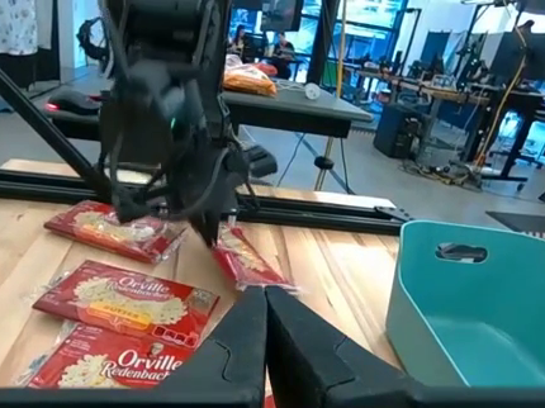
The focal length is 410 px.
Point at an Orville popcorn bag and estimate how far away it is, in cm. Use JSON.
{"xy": [100, 359], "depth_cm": 34.6}
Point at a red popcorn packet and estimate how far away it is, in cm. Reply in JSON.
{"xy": [143, 240], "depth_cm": 54.1}
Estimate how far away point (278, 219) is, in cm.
66.7
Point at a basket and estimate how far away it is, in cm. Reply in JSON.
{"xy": [512, 316], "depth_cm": 45.0}
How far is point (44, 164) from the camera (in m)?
0.751
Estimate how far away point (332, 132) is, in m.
0.943
